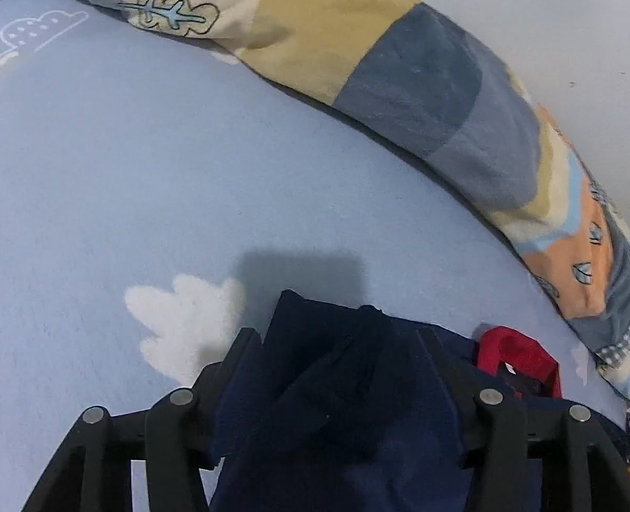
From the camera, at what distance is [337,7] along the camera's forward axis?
22.0cm

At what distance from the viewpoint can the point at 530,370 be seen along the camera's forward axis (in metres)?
0.279

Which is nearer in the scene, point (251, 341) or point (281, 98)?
point (251, 341)

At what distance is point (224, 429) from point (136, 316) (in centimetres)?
12.6

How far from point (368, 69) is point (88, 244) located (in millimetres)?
257

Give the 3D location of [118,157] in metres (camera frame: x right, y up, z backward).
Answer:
(-0.146, 0.071, -0.196)

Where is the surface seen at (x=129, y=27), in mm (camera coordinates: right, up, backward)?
(-209, 246, -239)

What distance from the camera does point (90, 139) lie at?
189 mm

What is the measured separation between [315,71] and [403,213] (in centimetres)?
15.7

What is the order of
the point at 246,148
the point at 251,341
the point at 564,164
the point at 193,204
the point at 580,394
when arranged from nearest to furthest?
the point at 251,341 → the point at 193,204 → the point at 246,148 → the point at 564,164 → the point at 580,394

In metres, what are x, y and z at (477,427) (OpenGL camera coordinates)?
(0.040, -0.043, -0.064)

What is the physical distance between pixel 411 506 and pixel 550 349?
0.319 m

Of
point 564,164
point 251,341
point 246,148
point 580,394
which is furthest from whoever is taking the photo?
point 580,394

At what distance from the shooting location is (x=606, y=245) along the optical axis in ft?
1.061

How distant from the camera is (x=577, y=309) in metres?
0.343

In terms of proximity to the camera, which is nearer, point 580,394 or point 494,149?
point 494,149

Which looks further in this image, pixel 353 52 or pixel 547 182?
pixel 547 182

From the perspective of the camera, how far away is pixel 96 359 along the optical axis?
0.478ft

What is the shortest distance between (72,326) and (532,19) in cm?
87.4

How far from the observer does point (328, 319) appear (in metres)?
0.204

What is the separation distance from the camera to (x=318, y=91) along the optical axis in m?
0.273

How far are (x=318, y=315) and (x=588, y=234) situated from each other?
0.370 m

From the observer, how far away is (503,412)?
63mm
